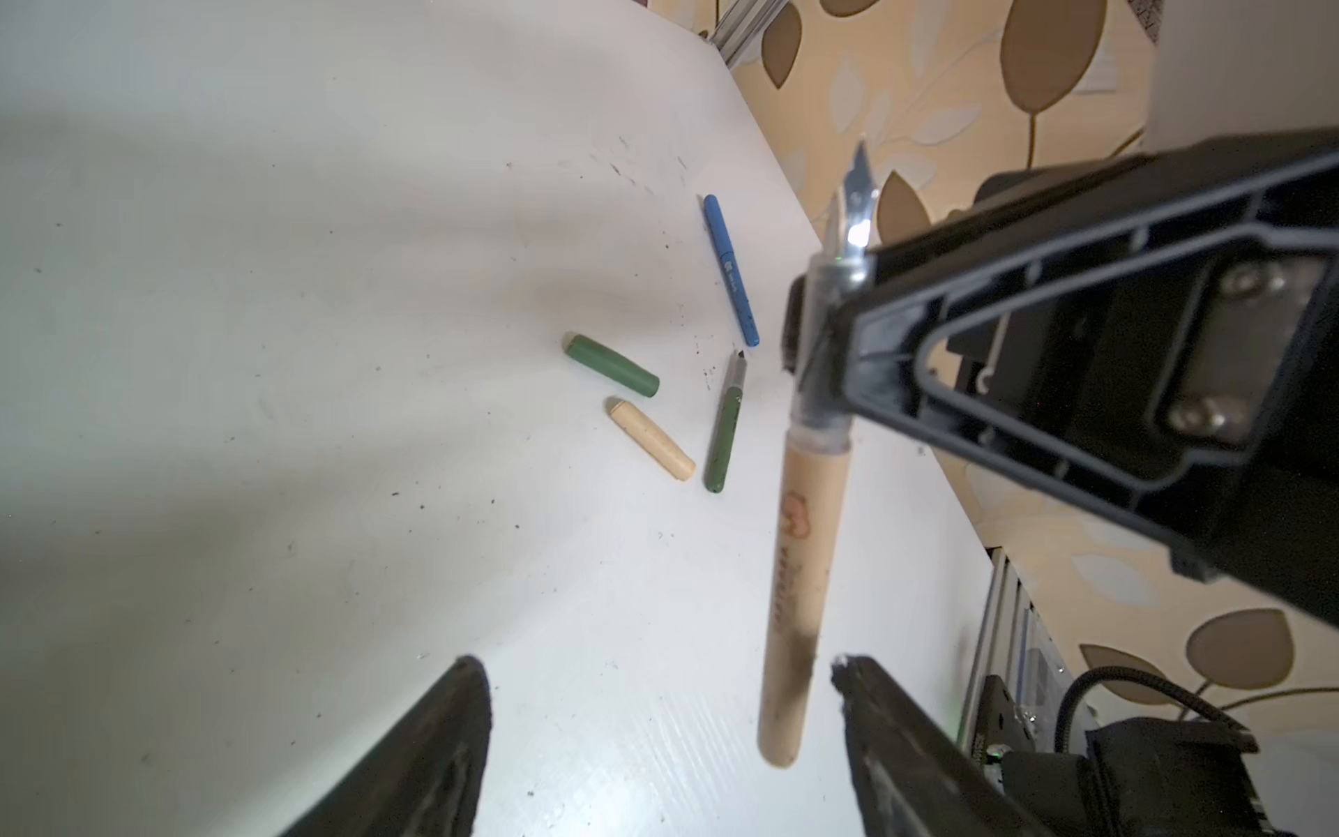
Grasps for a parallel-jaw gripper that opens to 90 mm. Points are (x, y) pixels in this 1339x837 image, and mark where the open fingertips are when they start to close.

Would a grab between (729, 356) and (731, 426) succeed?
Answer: No

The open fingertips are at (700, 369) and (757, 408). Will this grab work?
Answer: Yes

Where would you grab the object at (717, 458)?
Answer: [[709, 399], [741, 427]]

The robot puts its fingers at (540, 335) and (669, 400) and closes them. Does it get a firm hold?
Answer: Yes

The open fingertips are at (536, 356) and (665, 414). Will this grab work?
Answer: No

